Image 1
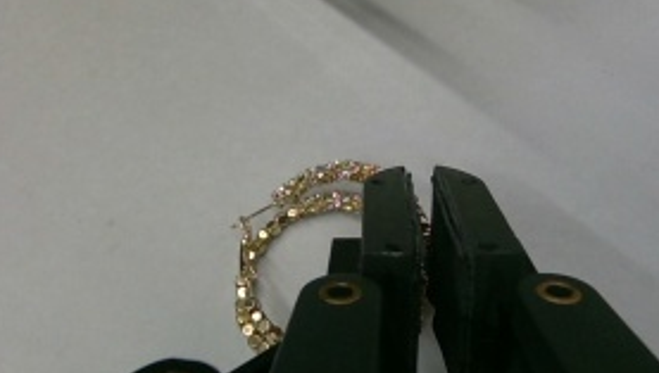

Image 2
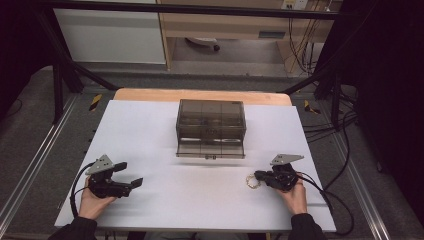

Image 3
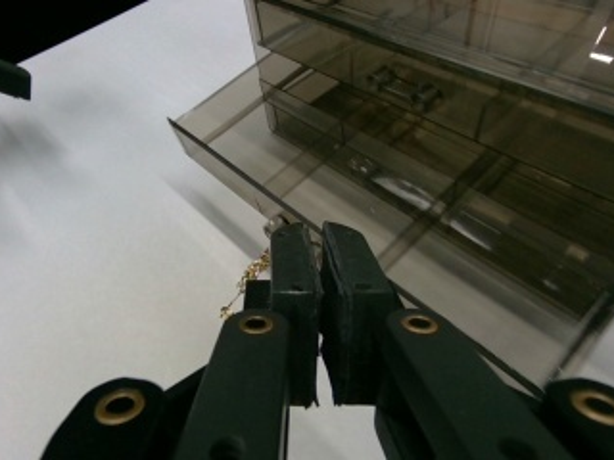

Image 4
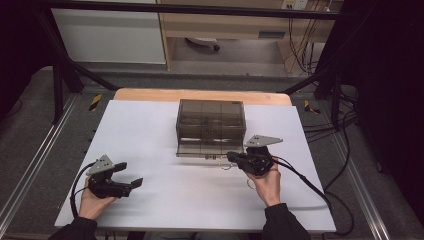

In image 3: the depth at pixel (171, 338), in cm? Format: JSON {"answer_cm": 22.0}
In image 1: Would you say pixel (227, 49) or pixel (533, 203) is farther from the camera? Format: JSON {"answer": "pixel (227, 49)"}
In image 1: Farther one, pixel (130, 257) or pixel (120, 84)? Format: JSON {"answer": "pixel (120, 84)"}
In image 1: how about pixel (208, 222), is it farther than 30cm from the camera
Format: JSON {"answer": false}
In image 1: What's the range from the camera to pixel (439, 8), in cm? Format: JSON {"answer_cm": 15.1}
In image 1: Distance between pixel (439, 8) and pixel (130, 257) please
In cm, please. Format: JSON {"answer_cm": 11.0}
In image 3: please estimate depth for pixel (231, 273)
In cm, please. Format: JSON {"answer_cm": 24.3}
